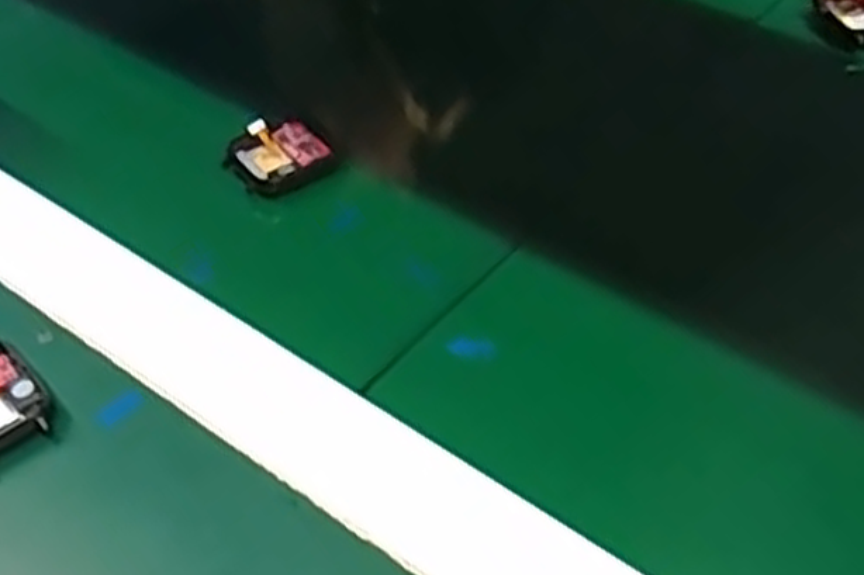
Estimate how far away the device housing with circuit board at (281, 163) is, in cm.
46.8
